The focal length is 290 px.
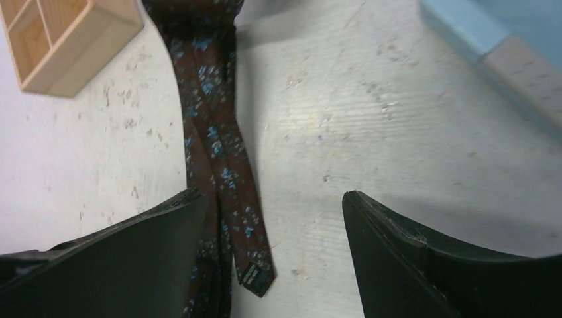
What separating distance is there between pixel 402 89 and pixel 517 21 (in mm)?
70

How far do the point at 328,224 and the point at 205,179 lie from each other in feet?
0.379

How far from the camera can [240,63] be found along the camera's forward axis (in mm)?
255

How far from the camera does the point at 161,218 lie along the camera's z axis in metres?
0.098

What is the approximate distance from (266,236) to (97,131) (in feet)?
0.852

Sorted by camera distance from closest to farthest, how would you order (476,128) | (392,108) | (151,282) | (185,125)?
(151,282) → (476,128) → (392,108) → (185,125)

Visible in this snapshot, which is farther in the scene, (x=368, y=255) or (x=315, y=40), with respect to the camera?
(x=315, y=40)

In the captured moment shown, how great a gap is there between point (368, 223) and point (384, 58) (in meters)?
0.138

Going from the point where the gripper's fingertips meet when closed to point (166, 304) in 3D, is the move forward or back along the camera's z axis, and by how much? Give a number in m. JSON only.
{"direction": "back", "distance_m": 0.049}

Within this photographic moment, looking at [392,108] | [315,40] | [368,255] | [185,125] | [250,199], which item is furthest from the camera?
[185,125]

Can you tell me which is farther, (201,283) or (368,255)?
(201,283)

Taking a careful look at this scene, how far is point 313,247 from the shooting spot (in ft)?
0.744

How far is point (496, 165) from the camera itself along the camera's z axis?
172 mm

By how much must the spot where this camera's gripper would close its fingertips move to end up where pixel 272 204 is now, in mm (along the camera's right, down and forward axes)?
(-2, 20, 94)

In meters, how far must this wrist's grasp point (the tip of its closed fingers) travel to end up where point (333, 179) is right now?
0.082

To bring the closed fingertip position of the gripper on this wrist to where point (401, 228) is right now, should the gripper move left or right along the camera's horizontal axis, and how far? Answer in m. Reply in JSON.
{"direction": "right", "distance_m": 0.041}

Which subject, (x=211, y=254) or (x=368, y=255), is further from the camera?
(x=211, y=254)

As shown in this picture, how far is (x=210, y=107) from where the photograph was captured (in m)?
0.220

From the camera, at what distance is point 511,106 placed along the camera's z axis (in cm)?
16.8

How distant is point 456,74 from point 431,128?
0.036 meters

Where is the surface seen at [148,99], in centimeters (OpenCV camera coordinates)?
(-14.0, -6.4, 30.9)

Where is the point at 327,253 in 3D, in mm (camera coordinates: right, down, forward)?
(37, 73, 222)

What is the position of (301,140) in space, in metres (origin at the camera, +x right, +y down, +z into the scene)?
(0.018, -0.014, 0.230)

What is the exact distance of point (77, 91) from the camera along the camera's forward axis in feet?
1.196

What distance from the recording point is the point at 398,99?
197 mm

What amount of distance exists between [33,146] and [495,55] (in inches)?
21.72

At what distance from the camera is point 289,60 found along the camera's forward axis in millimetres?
233
